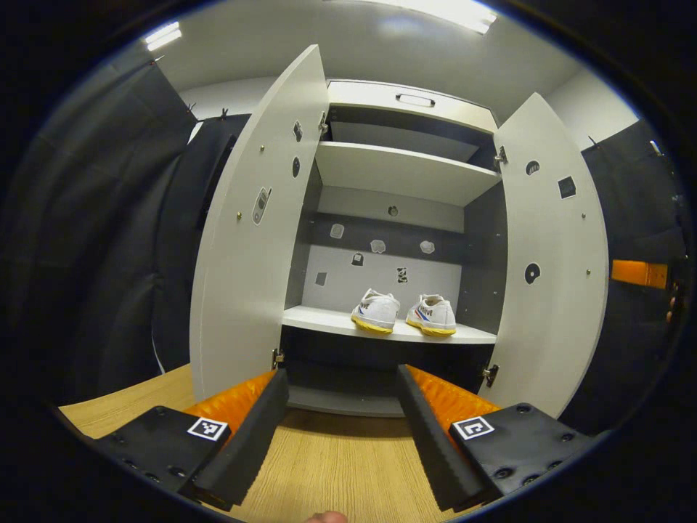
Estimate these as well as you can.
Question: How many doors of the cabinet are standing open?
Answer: Two doors

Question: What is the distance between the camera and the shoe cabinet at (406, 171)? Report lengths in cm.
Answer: about 60.1 cm

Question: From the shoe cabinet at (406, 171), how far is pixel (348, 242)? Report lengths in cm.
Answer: about 31.3 cm

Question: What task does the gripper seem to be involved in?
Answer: It seems to be putting shoes into a cabinet or taking them out.

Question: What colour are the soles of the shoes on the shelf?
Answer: The soles of the shoes are yellow.

